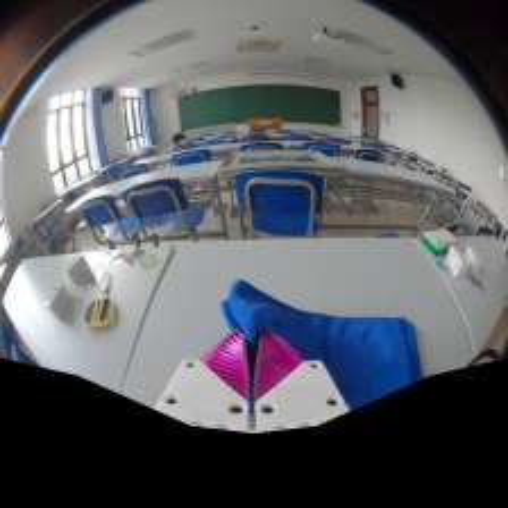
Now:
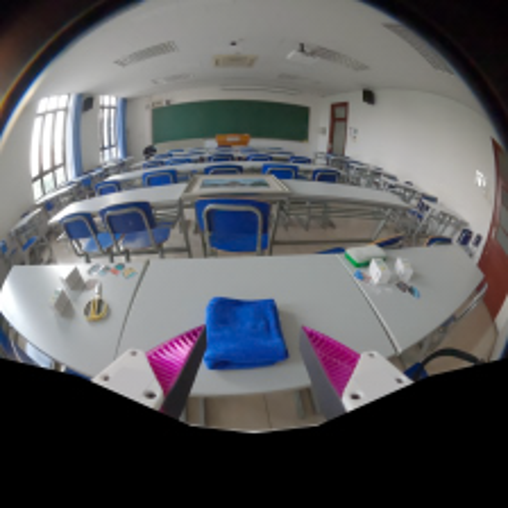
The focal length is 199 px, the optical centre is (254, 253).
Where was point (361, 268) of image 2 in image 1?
[440, 257]
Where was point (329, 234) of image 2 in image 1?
[373, 219]
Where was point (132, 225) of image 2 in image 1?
[160, 206]
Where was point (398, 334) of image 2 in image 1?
[475, 336]
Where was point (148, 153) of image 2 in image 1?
[177, 139]
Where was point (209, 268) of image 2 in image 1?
[264, 253]
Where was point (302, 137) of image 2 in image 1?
[335, 121]
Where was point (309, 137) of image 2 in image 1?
[342, 121]
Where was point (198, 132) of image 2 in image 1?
[228, 118]
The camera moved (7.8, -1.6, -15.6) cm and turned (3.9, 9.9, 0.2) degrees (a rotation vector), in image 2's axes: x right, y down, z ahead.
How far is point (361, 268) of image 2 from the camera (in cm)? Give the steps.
Same point in image 1: (440, 257)
Lens distortion: too large to triangulate
Depth ≈ 57.0 cm
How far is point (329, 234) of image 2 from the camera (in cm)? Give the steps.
Same point in image 1: (373, 219)
Lens distortion: too large to triangulate
Depth ≈ 238.5 cm
